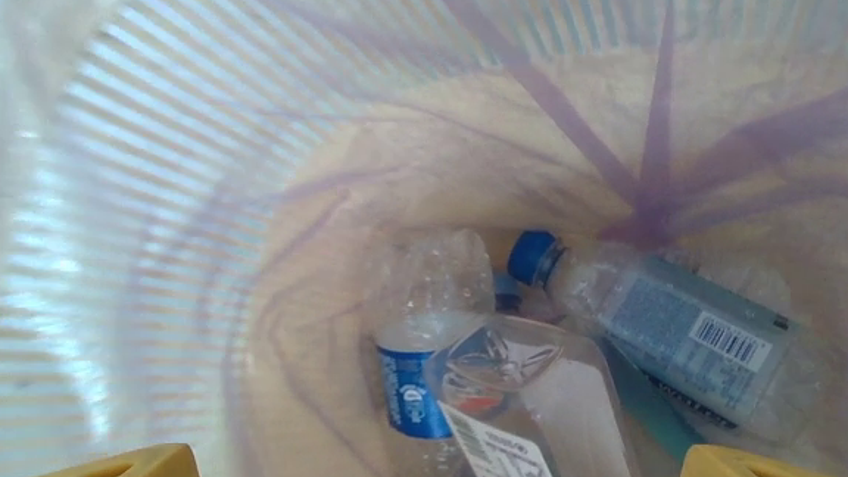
[request] Loading items starting from the right side of the image, is the blue-labelled bottle at column 410, row 384 loaded after or before the white-labelled bottle at column 541, row 460?
[reply] After
[request] If this photo is mirrored horizontally, which side of the blue-capped bottle at column 673, row 333 will the blue-labelled bottle at column 410, row 384 be on, right or left?
[reply] Right
[request] Measuring distance in pixels from the image's bottom edge, which of the white-labelled bottle at column 541, row 460 or the blue-labelled bottle at column 410, row 384 is closer?
[reply] The white-labelled bottle
[request] In a mirrored, selfie-style preview of this shot, which way from the white-labelled bottle at column 541, row 460 is the blue-capped bottle at column 673, row 333: left or right?
[reply] Left
[request] Pulling the bin at column 189, row 208 toward the side edge of the photo it's farthest from: right or left?
[reply] Right
